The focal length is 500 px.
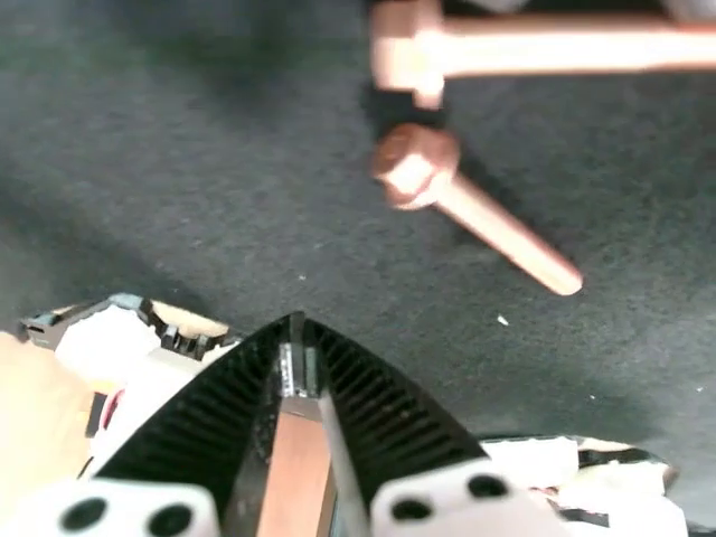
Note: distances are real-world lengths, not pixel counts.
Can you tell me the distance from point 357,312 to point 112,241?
0.302 ft

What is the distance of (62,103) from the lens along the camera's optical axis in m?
0.14

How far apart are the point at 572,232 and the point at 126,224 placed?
0.14 meters

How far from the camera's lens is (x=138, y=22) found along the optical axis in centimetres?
11.1

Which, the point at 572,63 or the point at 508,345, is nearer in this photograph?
the point at 572,63

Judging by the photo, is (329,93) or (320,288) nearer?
(329,93)

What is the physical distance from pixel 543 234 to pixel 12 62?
0.469 ft

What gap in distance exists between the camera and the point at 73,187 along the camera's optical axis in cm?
16.3

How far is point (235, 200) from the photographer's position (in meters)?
0.15

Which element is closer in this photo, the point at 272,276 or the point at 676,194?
the point at 676,194

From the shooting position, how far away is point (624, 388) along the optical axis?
0.594 feet

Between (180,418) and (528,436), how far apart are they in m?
0.18

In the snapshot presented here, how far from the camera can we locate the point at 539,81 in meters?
0.10

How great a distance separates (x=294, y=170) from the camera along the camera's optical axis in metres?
0.14

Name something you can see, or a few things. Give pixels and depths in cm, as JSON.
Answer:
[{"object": "loose bolt", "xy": [481, 224], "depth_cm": 12.2}]

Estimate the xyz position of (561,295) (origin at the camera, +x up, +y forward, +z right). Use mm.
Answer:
(-8, 150, 60)

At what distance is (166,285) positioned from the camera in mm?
199

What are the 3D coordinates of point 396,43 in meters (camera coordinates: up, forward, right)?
(0.039, 0.089, 0.006)
